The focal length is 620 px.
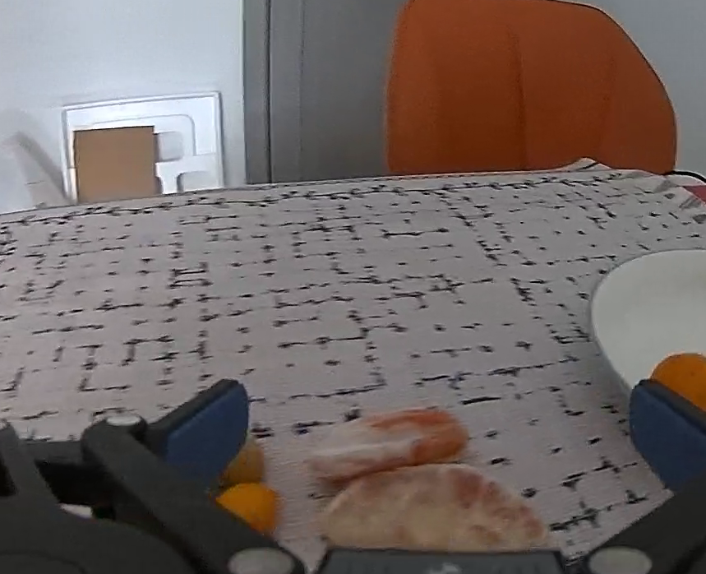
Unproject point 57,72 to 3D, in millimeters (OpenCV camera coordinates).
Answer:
(-851, -574, 1505)

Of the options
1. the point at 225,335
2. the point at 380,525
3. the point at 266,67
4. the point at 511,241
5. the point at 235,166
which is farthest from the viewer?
the point at 235,166

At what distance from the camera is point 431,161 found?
0.73 metres

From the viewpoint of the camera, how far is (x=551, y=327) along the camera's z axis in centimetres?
35.5

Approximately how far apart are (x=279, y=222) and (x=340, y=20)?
4.296 feet

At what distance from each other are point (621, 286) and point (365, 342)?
152 millimetres

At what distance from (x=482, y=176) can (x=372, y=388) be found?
32.0 centimetres

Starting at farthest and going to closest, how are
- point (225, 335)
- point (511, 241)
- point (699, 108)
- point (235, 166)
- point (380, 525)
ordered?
1. point (235, 166)
2. point (699, 108)
3. point (511, 241)
4. point (225, 335)
5. point (380, 525)

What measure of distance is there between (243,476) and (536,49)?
2.561 ft

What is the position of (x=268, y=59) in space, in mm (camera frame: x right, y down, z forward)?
(-248, -622, 1608)

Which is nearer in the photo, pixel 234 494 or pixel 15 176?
pixel 234 494

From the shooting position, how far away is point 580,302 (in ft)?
1.25

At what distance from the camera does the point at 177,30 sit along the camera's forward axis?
1.52 metres

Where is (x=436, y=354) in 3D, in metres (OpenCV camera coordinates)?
(0.045, 0.037, 0.332)

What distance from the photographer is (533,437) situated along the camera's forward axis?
27.8 cm

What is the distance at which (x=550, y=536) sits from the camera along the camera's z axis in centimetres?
22.9

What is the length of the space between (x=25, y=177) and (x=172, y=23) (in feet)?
1.86

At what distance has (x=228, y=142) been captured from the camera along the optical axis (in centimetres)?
170.8

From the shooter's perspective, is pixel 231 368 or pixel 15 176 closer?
pixel 231 368

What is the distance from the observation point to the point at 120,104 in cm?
157.1

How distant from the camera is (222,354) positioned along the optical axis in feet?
1.07

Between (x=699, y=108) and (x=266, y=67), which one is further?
(x=266, y=67)

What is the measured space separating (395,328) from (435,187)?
0.741 ft
